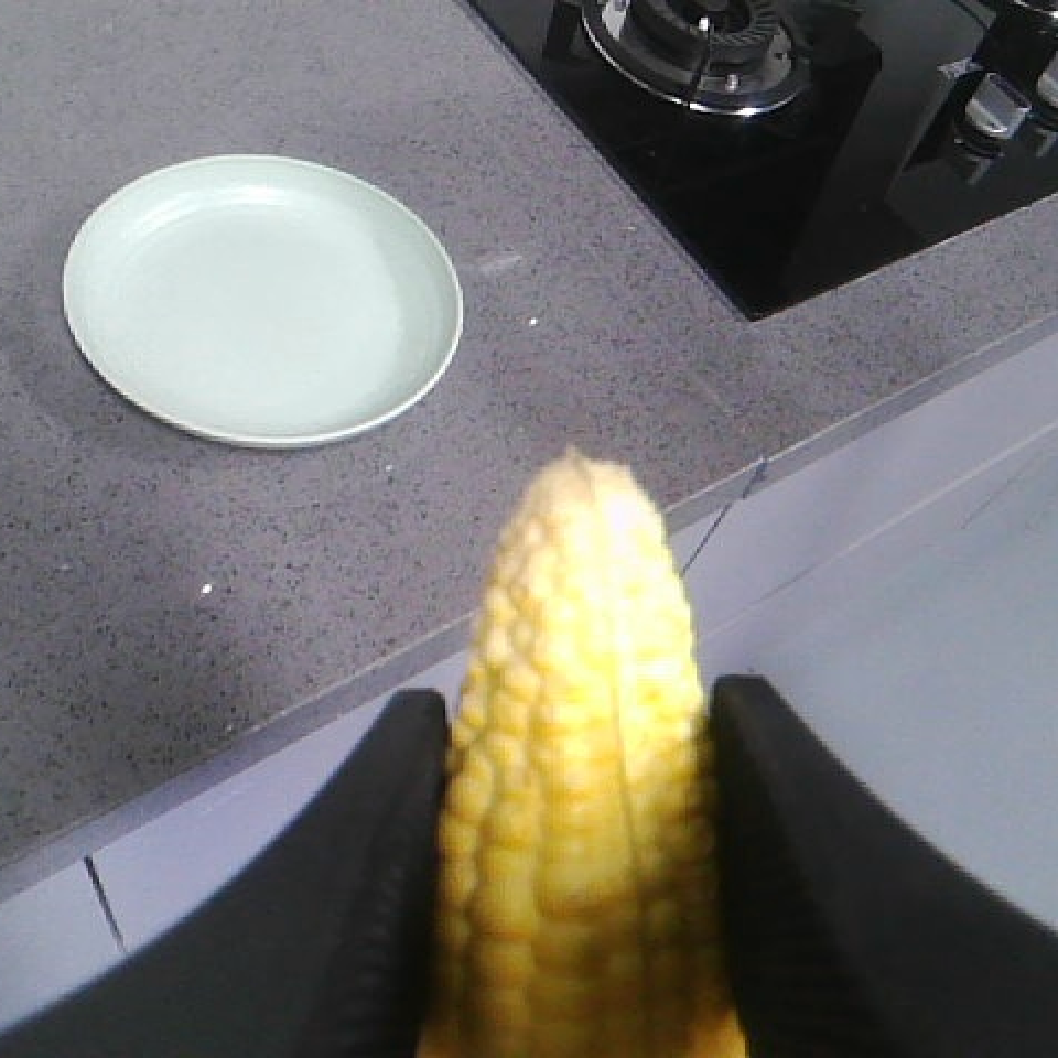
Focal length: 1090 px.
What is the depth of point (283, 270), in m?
0.57
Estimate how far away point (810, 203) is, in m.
0.72
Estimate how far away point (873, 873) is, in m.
0.08
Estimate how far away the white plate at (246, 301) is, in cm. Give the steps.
True size ≈ 19.1 cm
Edges: (65, 301), (461, 301)
Size in pixels = 461 - 65 = 396 px
Distance = focal length × true size / size in pixels = 1090 × 19.1 / 396 = 52.6 cm
